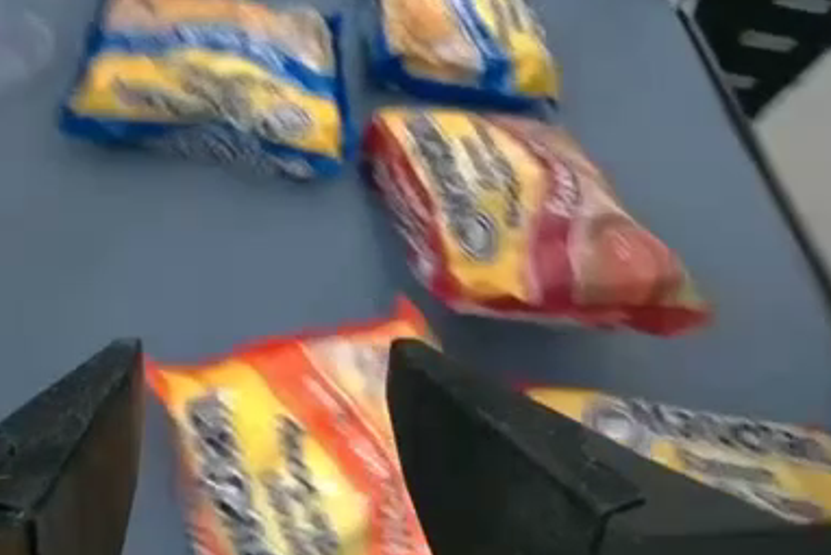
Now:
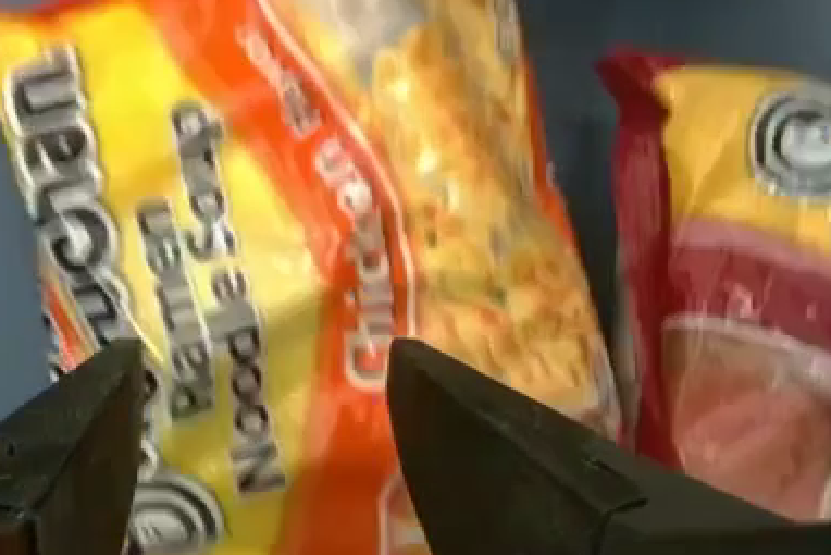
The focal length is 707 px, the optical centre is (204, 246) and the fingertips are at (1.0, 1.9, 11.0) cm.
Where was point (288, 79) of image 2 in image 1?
[333, 402]
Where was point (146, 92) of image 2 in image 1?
[260, 411]
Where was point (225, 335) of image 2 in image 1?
[320, 547]
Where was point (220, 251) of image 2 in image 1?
[311, 498]
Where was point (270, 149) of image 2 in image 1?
[329, 440]
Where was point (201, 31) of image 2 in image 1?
[283, 377]
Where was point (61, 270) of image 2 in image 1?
[218, 511]
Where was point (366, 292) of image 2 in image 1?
[392, 523]
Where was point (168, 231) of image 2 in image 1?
[280, 487]
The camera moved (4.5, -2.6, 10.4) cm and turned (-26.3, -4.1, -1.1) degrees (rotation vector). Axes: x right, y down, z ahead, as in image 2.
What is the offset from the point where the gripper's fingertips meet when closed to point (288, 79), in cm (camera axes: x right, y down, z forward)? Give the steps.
In image 1: (333, 402)
Lens distortion: small
Corrected for the turn = (333, 402) rotated by (26.3, 4.1, 1.1) degrees = (388, 74)
Disparity in x = 388 - 288 = 100 px
Pixels from centre = 388 - 204 = 184 px
Depth = (focal length * move right - pixels from centre * move ahead) / disparity = (707 * 4.5 - 184 * 10.4) / 100 = (3181.5 - 1913.6) / 100 = 1267.9 / 100 = 12.7 cm
Right of the camera = (x - centre x) * depth / focal length = (288 - 204) * 12.7 / 707 = 1.5 cm
Down from the camera = (y - centre y) * depth / focal length = (79 - 246) * 12.7 / 707 = -3.0 cm
Offset = (right, down, depth) - fingertips = (1.5, -3.0, 12.7) - (1.0, 1.9, 11.0) = (0.5, -4.9, 1.7) cm
Between the fingers? no
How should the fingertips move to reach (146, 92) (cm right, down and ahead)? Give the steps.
In image 1: (260, 411)
Lens distortion: small
Corrected for the turn = (260, 411) rotated by (26.3, 4.1, 1.1) degrees = (312, 82)
Disparity in x = 312 - 146 = 166 px
Pixels from centre = 312 - 204 = 108 px
Depth = (focal length * move right - pixels from centre * move ahead) / disparity = (707 * 4.5 - 108 * 10.4) / 166 = (3181.5 - 1123.2) / 166 = 2058.3 / 166 = 12.4 cm
Right of the camera = (x - centre x) * depth / focal length = (146 - 204) * 12.4 / 707 = -1.0 cm
Down from the camera = (y - centre y) * depth / focal length = (92 - 246) * 12.4 / 707 = -2.7 cm
Offset = (right, down, depth) - fingertips = (-1.0, -2.7, 12.4) - (1.0, 1.9, 11.0) = (-2.0, -4.6, 1.4) cm
Between the fingers? no
